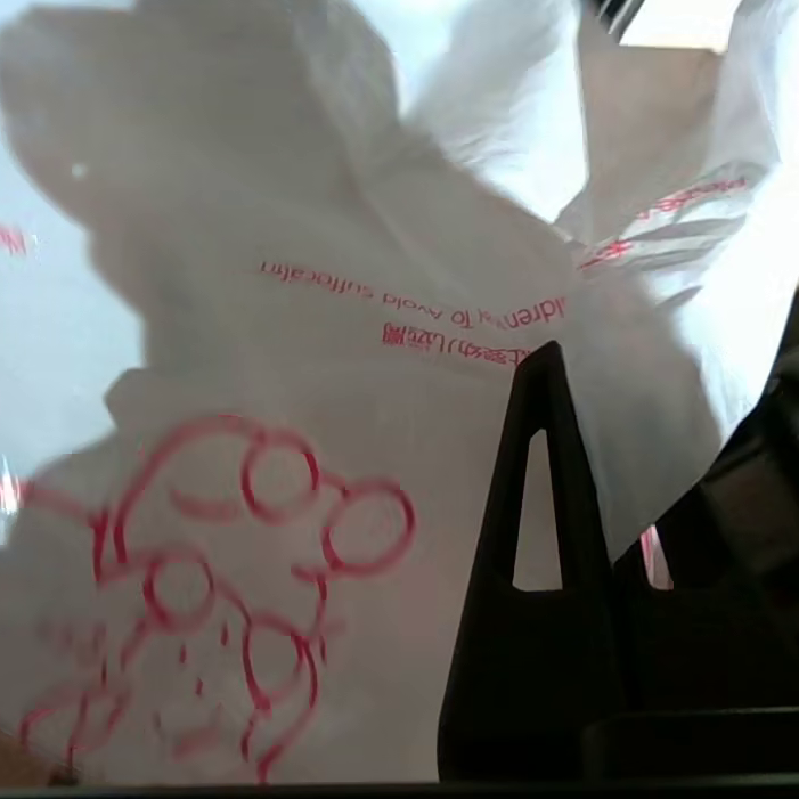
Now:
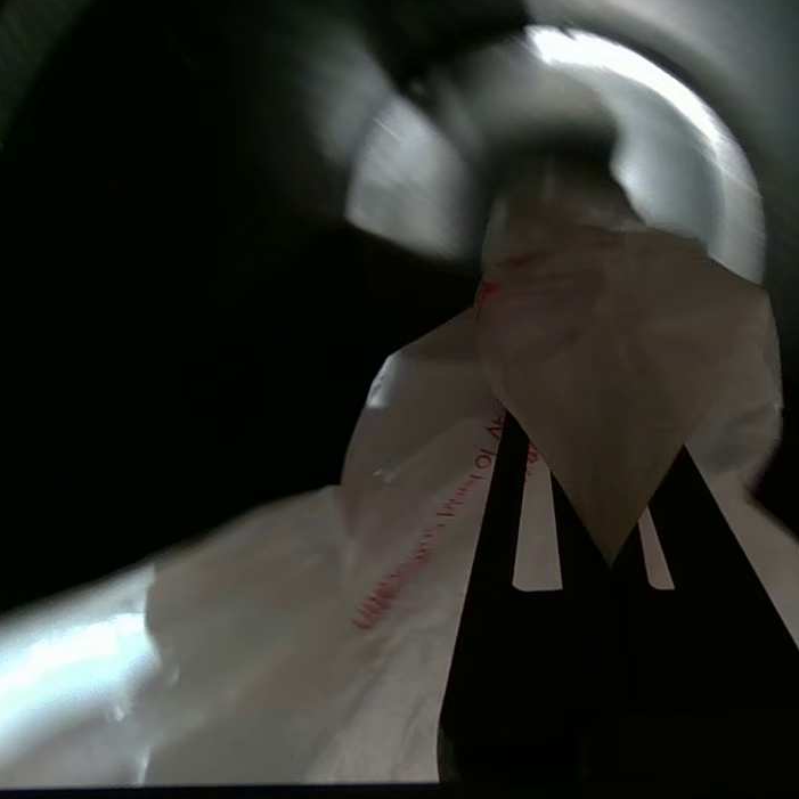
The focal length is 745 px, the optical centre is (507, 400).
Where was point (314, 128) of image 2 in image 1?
out of view
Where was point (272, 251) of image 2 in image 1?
out of view
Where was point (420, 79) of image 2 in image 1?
out of view
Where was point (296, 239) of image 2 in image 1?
out of view
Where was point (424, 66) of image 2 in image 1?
out of view
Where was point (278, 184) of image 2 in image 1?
out of view
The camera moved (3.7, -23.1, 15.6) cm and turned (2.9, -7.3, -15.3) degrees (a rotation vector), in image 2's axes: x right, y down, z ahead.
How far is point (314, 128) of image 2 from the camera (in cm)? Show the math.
Same point in image 1: out of view, so can't triangulate
Depth ≈ 22.7 cm
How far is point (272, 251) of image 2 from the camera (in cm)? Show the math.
Same point in image 1: out of view, so can't triangulate
Depth ≈ 23.1 cm
